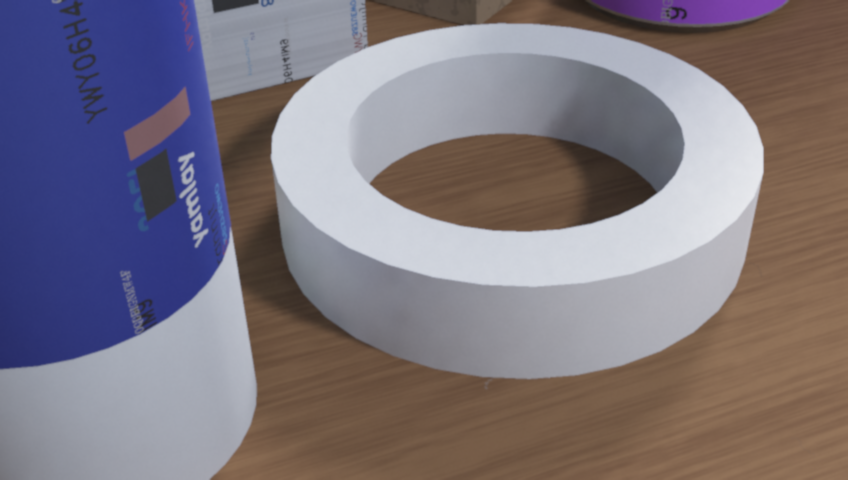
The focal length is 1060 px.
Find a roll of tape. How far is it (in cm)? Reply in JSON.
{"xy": [507, 277], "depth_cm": 19.9}
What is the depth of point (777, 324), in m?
0.222
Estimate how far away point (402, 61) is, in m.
0.268
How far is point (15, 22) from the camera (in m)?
0.129
